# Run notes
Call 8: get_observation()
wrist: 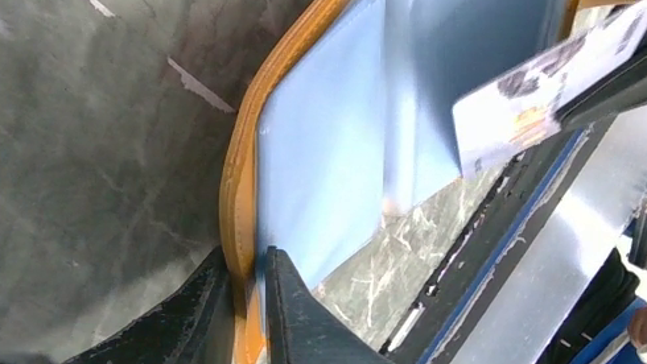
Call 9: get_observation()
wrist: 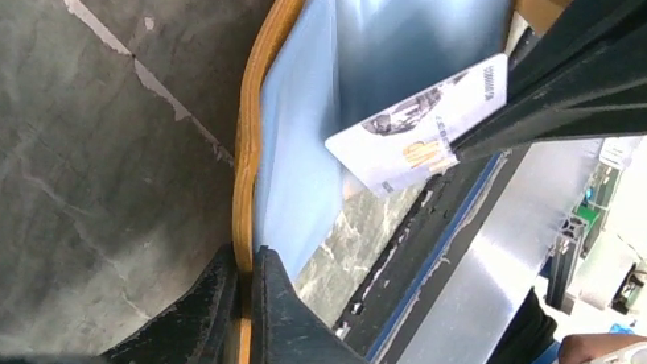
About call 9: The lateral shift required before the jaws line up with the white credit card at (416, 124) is 5 cm right.
